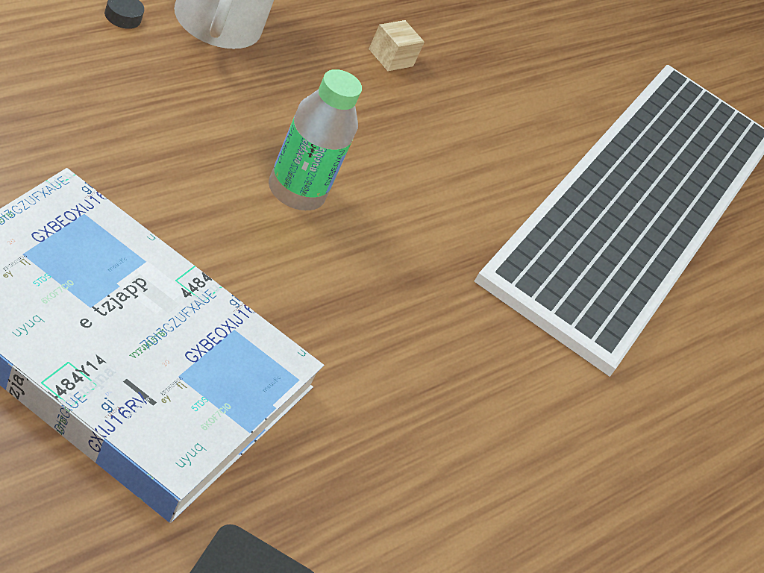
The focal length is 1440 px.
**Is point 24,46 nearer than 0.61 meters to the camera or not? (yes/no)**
No.

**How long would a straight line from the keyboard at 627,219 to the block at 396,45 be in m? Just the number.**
0.25

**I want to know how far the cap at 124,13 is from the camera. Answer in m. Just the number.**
1.20

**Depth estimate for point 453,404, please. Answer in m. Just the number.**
1.05

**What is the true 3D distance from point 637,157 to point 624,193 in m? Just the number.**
0.06

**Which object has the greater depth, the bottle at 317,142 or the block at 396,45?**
block

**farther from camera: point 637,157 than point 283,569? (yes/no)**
Yes.

